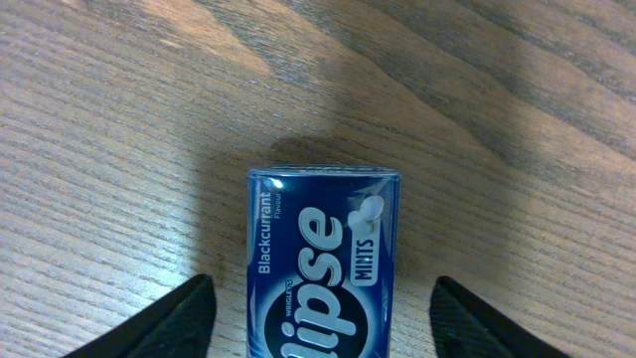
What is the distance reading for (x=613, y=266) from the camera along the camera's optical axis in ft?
0.354

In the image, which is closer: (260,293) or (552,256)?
(260,293)

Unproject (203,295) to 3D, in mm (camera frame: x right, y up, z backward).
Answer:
(-32, -32, -88)

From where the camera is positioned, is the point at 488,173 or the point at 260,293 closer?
the point at 260,293

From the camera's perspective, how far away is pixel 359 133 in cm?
10.1

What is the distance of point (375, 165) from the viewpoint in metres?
0.102

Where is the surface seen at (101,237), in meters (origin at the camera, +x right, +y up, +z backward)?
(-0.069, -0.018, -0.101)

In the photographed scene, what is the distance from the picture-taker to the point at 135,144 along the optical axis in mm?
99

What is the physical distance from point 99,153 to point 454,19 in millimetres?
117

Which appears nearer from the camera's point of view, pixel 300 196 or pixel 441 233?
pixel 300 196

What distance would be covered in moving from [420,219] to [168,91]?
8.8 cm

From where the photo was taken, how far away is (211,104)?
3.89 inches

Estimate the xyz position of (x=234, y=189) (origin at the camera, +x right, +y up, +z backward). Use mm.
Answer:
(-27, -3, -101)

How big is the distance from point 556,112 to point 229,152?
0.105m

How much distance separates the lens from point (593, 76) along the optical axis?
10.2cm

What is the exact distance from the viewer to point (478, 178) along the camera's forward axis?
0.104 m

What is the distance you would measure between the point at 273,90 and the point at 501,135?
0.241 ft

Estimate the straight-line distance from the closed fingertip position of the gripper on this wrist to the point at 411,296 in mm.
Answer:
34

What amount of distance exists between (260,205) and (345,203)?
0.75 inches

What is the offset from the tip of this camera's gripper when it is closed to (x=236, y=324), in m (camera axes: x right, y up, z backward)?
(-0.027, -0.014, -0.010)

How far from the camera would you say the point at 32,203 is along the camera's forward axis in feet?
0.327

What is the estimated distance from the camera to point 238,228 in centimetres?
10.2

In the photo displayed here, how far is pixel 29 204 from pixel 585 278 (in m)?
0.183

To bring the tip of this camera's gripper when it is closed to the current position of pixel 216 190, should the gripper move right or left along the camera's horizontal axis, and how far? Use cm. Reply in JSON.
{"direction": "left", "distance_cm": 3.2}

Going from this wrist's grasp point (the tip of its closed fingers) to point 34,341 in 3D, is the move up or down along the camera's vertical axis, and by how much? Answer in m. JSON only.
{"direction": "down", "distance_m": 0.019}
